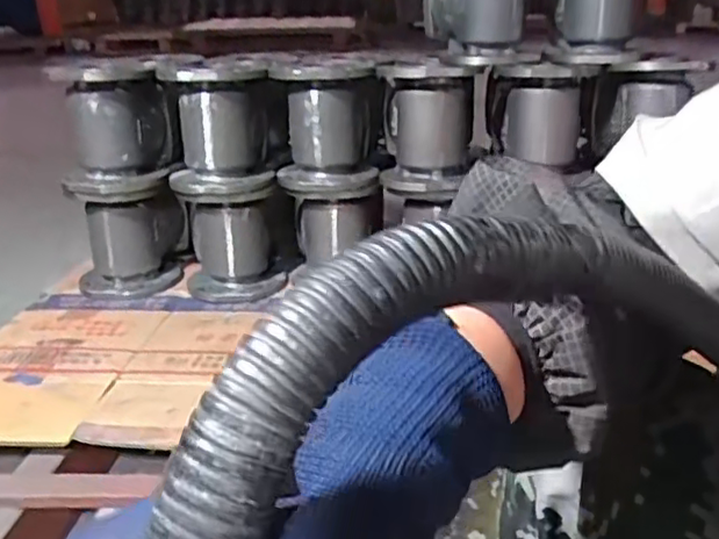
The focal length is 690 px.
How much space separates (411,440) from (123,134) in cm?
109.9

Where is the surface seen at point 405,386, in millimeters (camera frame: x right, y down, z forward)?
(13, 31, 186)

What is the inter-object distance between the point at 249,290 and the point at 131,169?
28.7cm

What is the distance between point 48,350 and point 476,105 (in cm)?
81.4

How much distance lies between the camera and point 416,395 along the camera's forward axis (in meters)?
0.186

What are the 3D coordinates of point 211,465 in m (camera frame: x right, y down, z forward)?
(-0.026, 0.035, 0.126)

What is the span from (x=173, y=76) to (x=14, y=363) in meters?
0.502

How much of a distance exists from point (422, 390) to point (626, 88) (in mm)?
1091

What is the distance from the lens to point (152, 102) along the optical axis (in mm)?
1284

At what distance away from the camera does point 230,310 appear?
48.02 inches

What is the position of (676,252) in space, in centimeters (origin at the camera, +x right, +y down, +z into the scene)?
(12.4, -0.7, 26.4)

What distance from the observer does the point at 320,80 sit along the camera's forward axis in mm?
1108

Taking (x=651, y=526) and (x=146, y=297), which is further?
(x=146, y=297)

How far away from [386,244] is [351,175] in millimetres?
1054

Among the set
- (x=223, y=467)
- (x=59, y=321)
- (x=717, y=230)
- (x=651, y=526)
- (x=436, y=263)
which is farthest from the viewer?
(x=59, y=321)

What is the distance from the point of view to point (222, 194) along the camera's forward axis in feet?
3.793

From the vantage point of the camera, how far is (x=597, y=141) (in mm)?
1258

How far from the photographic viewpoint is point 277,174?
48.32 inches

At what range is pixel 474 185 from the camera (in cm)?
27.0

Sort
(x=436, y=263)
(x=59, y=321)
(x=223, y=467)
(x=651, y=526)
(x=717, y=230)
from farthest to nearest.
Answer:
(x=59, y=321)
(x=651, y=526)
(x=717, y=230)
(x=436, y=263)
(x=223, y=467)

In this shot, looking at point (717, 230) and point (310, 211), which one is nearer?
point (717, 230)

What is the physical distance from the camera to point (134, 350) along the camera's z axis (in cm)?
108.2
